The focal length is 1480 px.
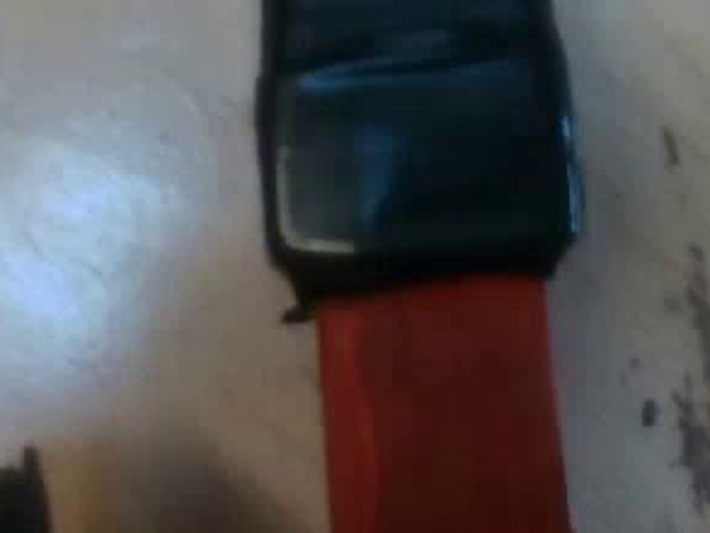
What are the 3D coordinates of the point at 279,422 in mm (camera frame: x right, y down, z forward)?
(-7, 15, 144)

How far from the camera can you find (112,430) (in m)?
0.143

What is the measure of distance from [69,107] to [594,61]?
2.02 inches

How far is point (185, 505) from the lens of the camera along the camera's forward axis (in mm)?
143

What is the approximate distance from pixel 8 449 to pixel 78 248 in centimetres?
2.0

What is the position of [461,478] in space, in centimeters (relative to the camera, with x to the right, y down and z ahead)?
(0.9, 1.7, 12.1)

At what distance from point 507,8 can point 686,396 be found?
0.160 ft

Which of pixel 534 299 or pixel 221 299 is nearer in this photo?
pixel 534 299

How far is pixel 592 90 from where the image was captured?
5.75 inches

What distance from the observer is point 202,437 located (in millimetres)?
143

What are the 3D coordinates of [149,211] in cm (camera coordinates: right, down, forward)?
(-2.0, -0.5, 14.2)

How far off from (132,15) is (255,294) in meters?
0.029

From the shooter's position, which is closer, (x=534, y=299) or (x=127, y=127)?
(x=534, y=299)

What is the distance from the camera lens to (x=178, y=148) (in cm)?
14.2

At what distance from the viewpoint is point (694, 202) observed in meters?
0.147

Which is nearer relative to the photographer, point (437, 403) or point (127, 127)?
point (437, 403)

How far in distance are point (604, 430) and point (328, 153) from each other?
0.046 metres

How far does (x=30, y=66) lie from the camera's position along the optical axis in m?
0.141

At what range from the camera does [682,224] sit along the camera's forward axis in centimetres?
14.7

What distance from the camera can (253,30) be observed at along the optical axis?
14.3 centimetres

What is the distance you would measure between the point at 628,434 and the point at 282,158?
5.0cm
